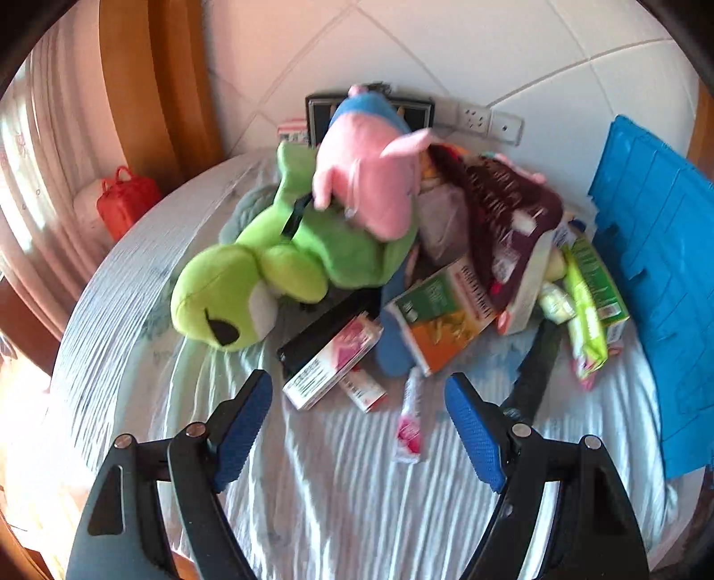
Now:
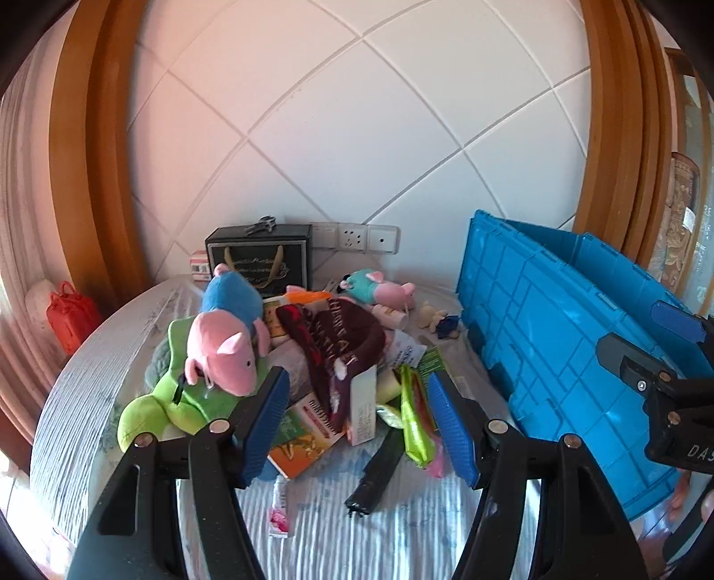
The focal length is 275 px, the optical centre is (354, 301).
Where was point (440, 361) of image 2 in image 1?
[592, 254]
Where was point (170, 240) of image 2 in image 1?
[253, 111]
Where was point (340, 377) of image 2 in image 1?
[525, 232]
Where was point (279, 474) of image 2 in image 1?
[416, 365]
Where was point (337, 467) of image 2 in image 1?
[483, 362]
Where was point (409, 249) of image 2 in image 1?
[531, 144]
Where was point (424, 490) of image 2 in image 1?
[570, 406]
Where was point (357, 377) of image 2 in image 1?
[543, 236]
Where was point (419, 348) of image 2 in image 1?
[571, 234]
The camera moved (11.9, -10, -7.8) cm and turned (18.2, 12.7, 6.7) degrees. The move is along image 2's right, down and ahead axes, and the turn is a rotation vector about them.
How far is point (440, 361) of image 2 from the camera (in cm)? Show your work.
Match in image 1: (592, 254)
Lens distortion: too large to triangulate
Depth by eye ≈ 42.5 cm
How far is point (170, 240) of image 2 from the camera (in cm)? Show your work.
Match in image 1: (253, 111)
Lens distortion: too large to triangulate
Depth by eye ≈ 74.3 cm
